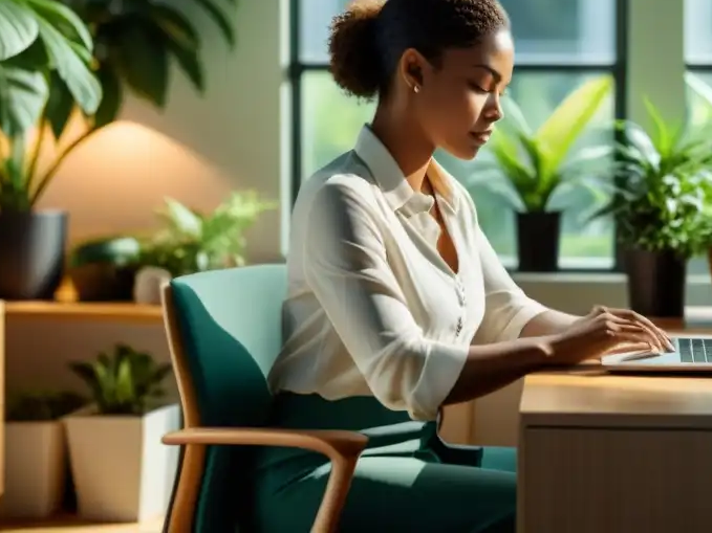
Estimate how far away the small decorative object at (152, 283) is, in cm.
470.3
